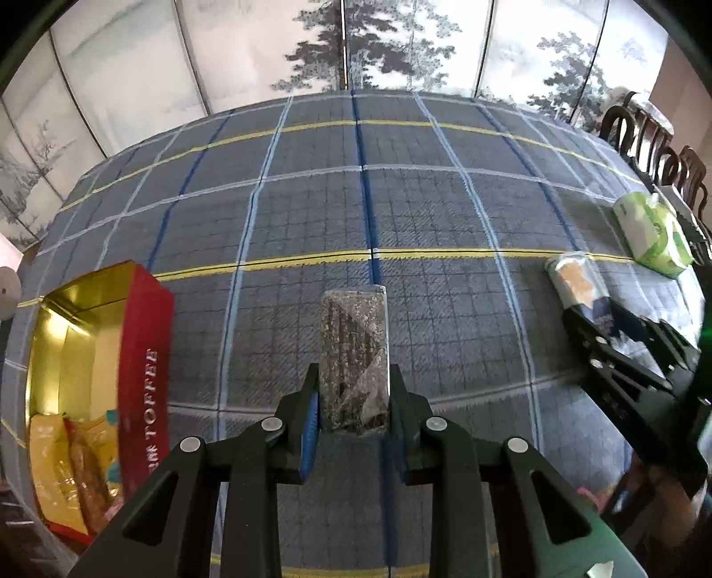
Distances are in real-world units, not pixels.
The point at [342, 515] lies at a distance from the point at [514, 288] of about 7.6 in.
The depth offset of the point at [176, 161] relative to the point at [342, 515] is 6.5 in.
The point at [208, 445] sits 2.7 in from the camera.
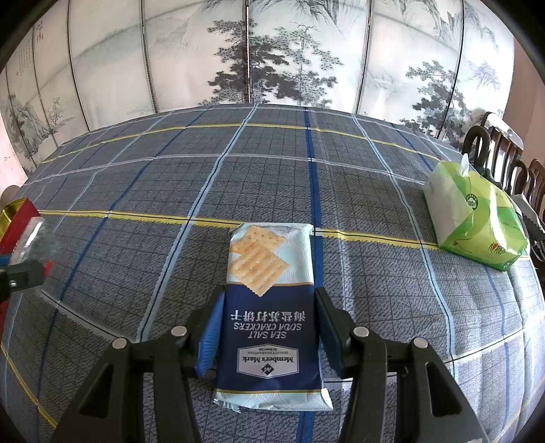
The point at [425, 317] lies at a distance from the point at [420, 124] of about 43.1 in.
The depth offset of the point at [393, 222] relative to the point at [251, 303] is 2.5 in.
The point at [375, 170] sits 8.8 in from the camera.
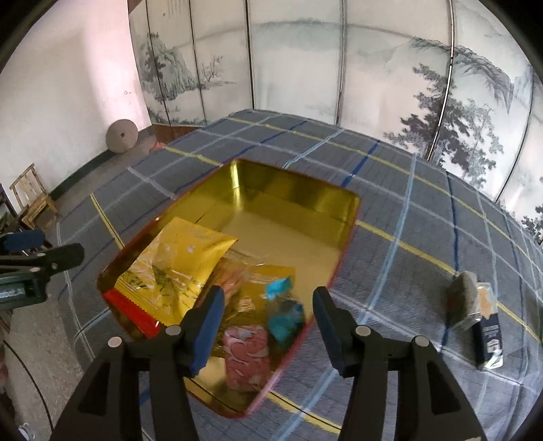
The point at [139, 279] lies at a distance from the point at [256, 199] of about 7.3 in.
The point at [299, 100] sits 36.1 in from the camera.
